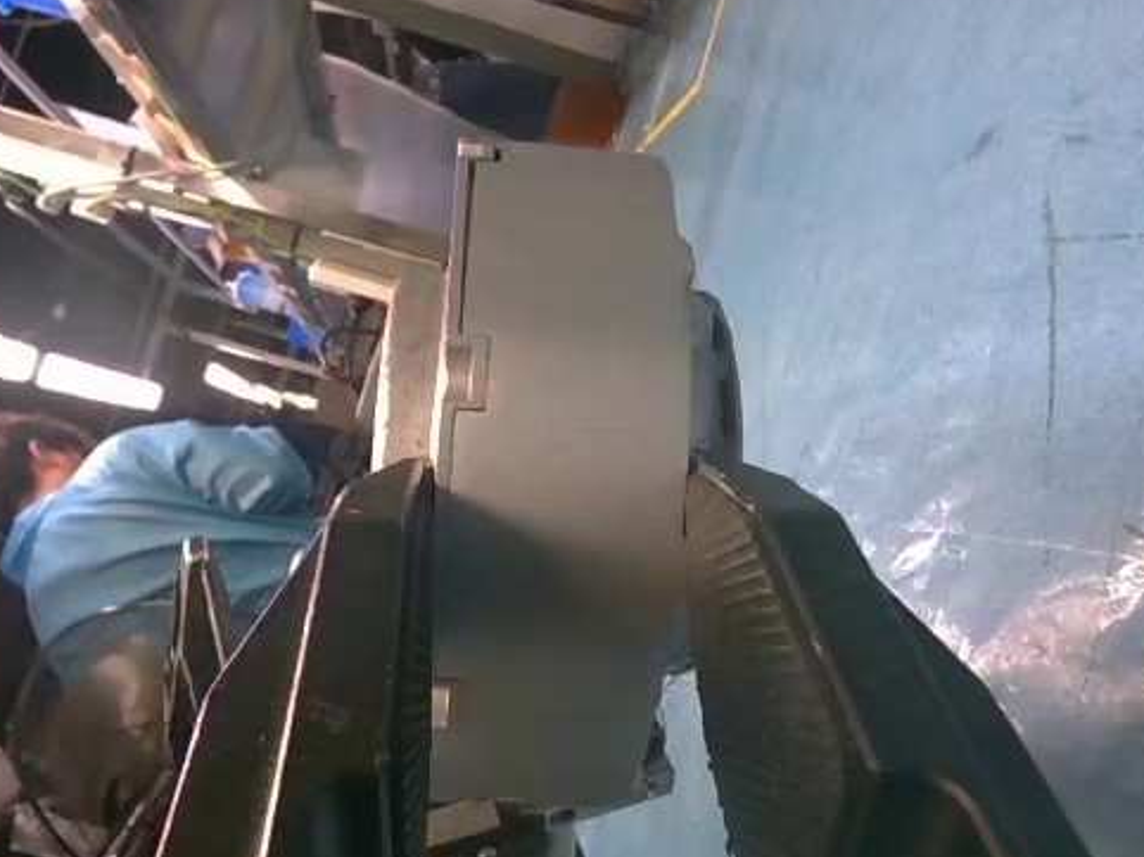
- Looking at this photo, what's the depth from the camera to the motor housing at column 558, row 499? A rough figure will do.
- 9 centimeters
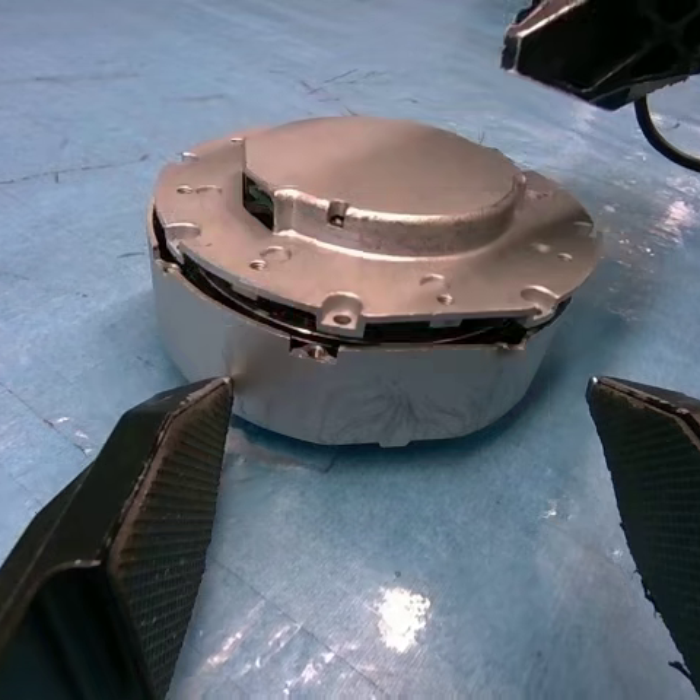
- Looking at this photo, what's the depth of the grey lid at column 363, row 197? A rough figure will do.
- 10 centimeters
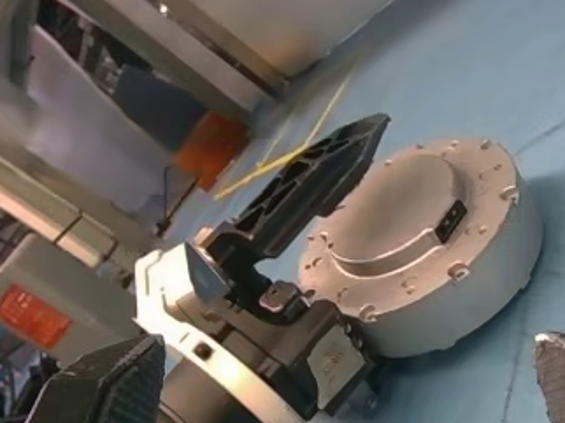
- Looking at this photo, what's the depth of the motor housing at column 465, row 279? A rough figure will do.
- 23 centimeters
